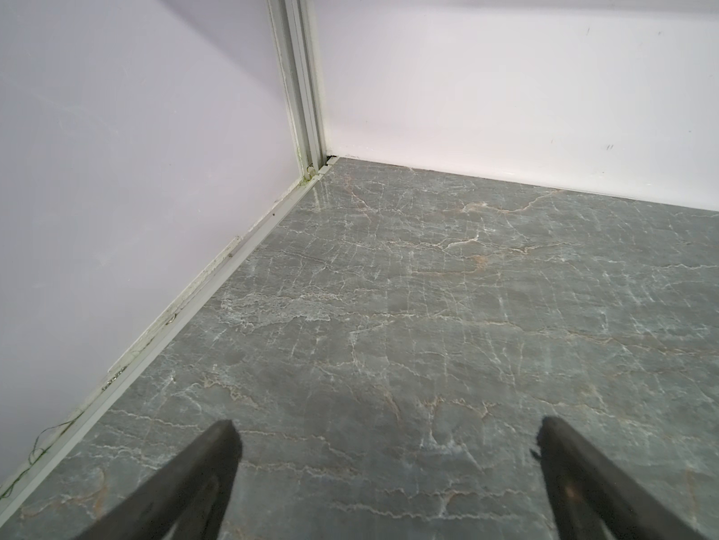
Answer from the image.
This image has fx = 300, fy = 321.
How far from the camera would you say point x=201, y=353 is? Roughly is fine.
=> Around 24 cm
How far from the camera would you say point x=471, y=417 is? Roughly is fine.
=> Around 19 cm
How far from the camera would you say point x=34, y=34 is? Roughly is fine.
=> Around 19 cm
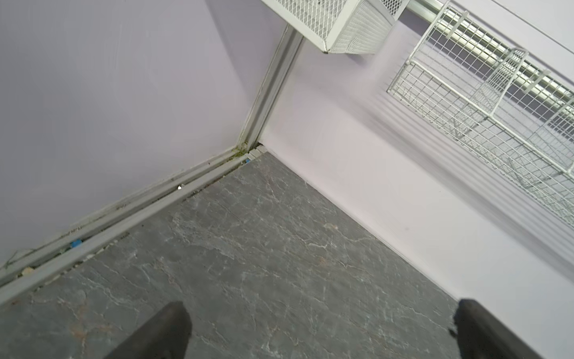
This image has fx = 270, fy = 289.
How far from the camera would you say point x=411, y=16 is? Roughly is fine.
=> Around 42 cm
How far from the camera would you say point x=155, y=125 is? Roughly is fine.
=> Around 37 cm
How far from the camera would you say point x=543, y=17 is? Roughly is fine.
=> Around 34 cm
